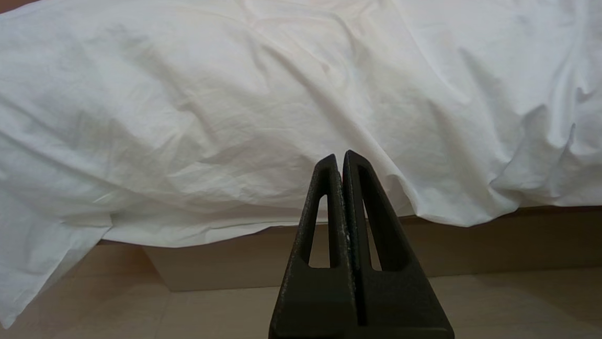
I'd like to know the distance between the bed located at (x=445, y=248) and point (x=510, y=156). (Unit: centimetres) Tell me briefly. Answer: Looks like 39.6 cm.
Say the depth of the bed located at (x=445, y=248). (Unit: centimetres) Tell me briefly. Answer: About 76.1 cm from the camera.
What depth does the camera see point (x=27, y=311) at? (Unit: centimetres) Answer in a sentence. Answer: It's 89.7 cm away.
